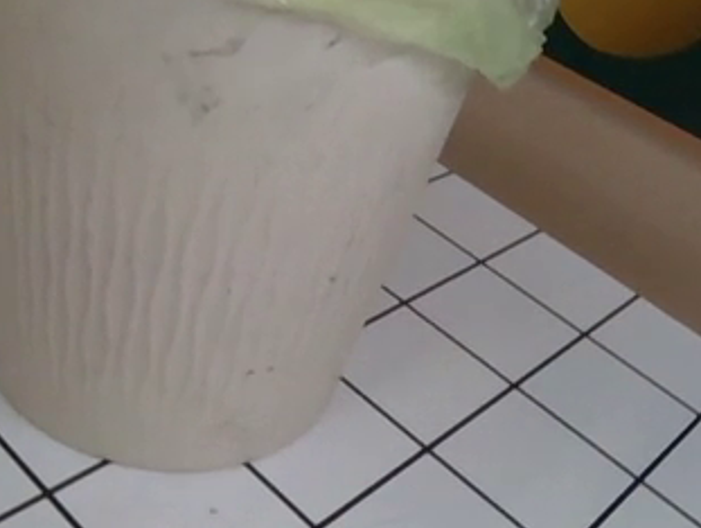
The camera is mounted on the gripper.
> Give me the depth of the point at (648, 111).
It's about 76.6 cm away.
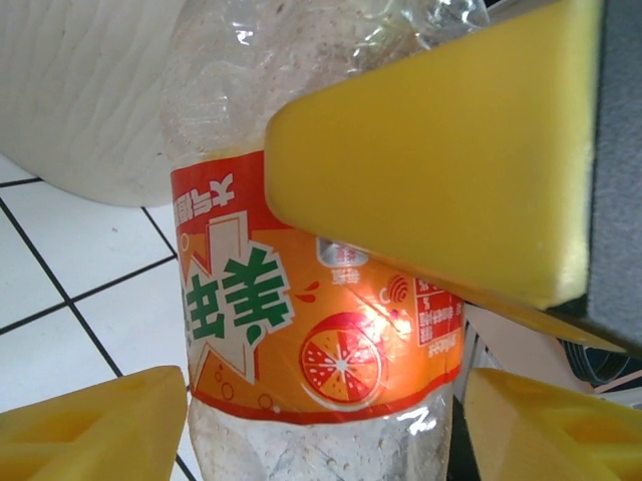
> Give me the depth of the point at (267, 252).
It's about 6.8 cm away.
